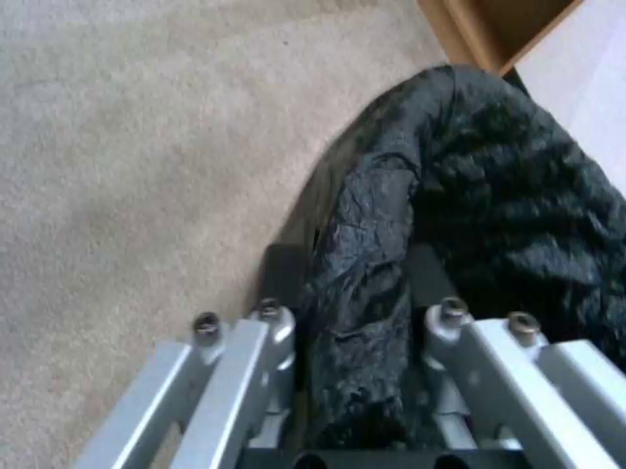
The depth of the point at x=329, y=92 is 53.8 centimeters.
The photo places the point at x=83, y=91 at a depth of 31.6 centimeters.
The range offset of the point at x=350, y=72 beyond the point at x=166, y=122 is 23.3 centimeters.
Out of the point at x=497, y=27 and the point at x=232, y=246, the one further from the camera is the point at x=497, y=27.
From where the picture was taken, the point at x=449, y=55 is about 87.8 centimeters away.
